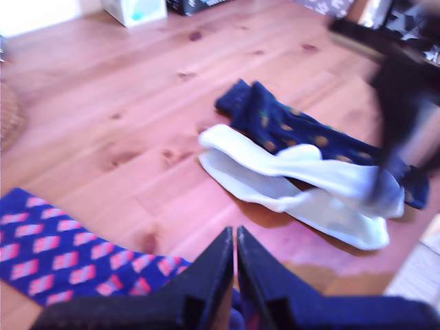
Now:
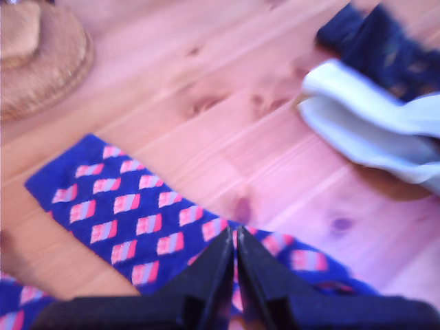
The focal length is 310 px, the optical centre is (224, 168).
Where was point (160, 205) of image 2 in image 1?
[76, 244]
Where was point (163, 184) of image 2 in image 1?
[81, 227]
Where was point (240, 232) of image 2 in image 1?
on the gripper
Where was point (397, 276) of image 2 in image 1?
hidden
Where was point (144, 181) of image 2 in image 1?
[63, 225]
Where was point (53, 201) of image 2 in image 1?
out of view
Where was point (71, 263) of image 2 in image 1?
out of view
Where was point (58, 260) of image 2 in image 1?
out of view
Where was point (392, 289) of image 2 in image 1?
hidden
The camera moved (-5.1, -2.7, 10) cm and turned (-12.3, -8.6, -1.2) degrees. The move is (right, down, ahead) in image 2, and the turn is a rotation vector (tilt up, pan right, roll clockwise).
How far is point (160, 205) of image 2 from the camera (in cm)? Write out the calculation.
In image 1: (76, 244)
Lens distortion: small
Without the rotation = (76, 244) rotated by (12.3, 8.6, 1.2) degrees = (132, 171)
Shift in y = 171 − 205 = -34 px
Pixels from centre = 171 − 168 = 3 px
Depth = (focal length × move down − pixels from centre × move ahead) / shift = (310 × (-2.7) − 3 × 10) / (-34) = (-837 − 30) / (-34) = -867 / (-34) = 25.5 cm
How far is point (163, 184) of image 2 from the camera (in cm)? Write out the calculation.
In image 1: (81, 227)
Lens distortion: small
Without the rotation = (81, 227) rotated by (12.3, 8.6, 1.2) degrees = (136, 156)
Shift in y = 156 − 184 = -28 px
Pixels from centre = 156 − 168 = -12 px
Depth = (focal length × move down − pixels from centre × move ahead) / shift = (310 × (-2.7) − (-12) × 10) / (-28) = (-837 − (-120)) / (-28) = -717 / (-28) = 25.6 cm
